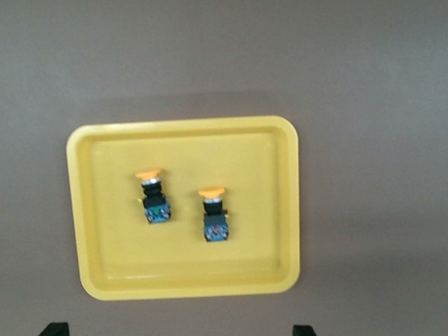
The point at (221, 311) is 0cm above the tabletop.
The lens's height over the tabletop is 57cm.
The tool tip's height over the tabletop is 42cm.
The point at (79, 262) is 2cm above the tabletop.
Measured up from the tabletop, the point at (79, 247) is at 2cm.
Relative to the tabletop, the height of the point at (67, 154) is 3cm.
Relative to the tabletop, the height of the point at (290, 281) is 2cm.
